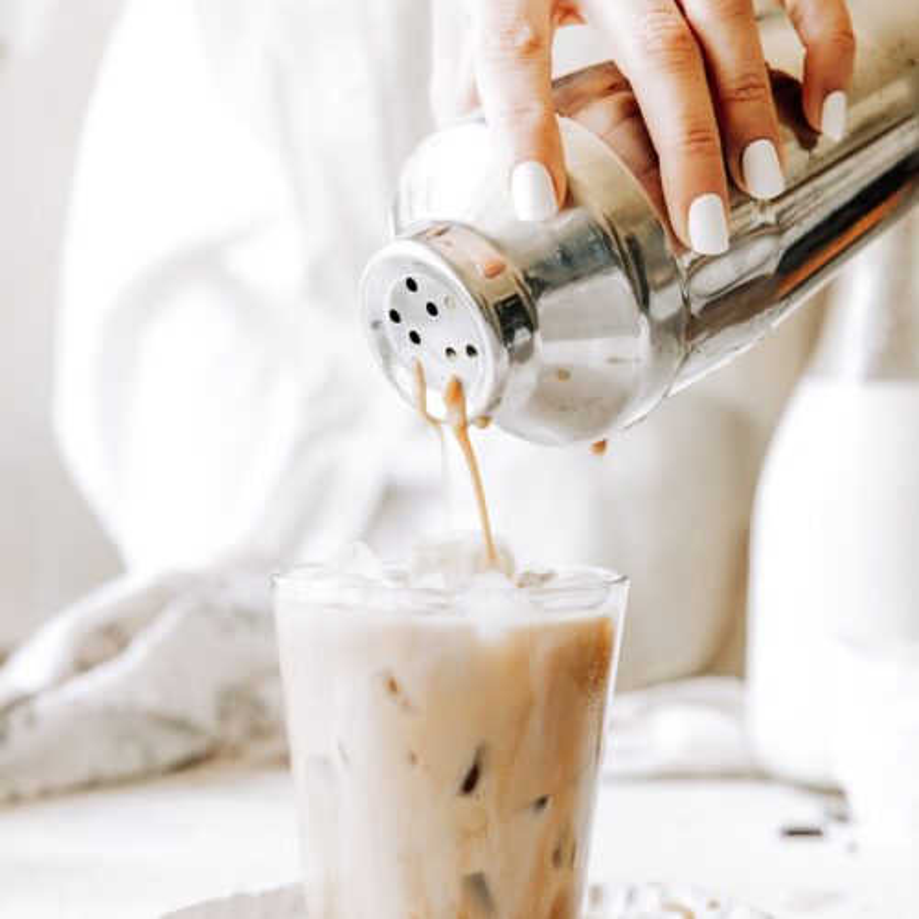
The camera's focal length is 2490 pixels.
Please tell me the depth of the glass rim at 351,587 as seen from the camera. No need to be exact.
58 cm
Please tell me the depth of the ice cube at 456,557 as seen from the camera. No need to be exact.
60 cm
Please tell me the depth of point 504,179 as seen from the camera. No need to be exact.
57 cm
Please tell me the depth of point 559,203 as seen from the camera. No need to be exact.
57 cm
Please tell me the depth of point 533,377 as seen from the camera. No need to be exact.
57 cm
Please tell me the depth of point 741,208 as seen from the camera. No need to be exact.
61 cm
